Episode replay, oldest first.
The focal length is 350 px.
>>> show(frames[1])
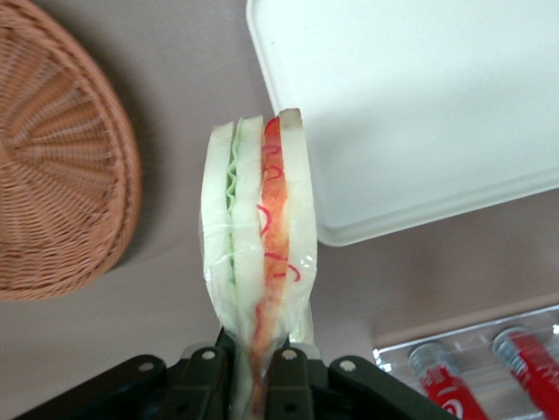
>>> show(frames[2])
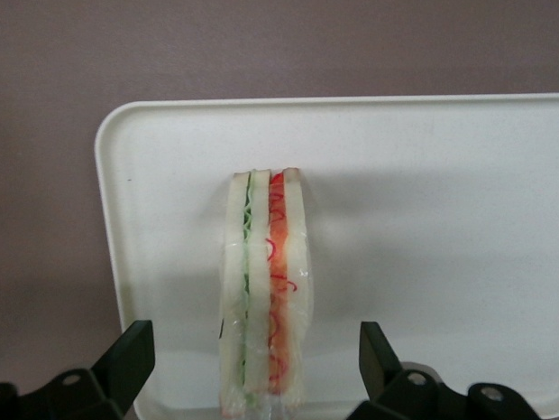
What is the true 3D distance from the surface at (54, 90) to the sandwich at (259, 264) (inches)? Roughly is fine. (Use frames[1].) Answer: ~12 in.
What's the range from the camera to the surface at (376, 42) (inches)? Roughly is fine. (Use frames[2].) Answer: ~9 in.
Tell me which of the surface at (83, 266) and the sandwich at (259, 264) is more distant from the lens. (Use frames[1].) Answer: The surface at (83, 266).
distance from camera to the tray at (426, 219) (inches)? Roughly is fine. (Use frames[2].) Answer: ~10 in.
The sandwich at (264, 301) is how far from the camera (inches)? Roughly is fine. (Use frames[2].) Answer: ~7 in.
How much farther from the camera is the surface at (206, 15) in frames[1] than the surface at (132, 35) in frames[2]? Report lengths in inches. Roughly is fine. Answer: 3 in.
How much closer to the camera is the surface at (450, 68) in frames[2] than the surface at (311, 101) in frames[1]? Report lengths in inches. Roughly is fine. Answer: 4 in.
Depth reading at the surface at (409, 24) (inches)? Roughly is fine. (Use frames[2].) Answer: ~9 in.
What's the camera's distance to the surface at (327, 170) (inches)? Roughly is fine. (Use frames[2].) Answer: ~10 in.
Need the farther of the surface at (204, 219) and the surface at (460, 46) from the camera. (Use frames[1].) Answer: The surface at (460, 46).
